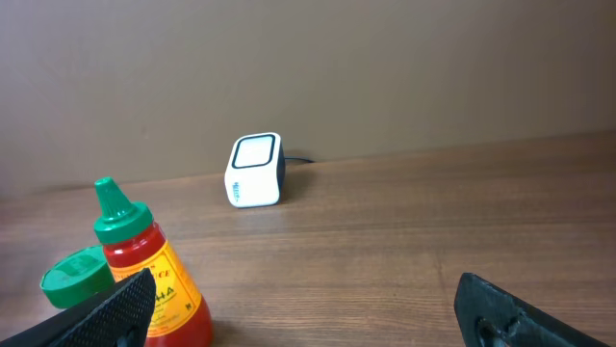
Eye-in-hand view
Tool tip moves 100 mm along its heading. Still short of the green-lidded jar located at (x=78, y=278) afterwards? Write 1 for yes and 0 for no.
1
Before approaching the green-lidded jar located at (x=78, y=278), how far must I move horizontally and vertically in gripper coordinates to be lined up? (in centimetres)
Left 22 cm, down 14 cm.
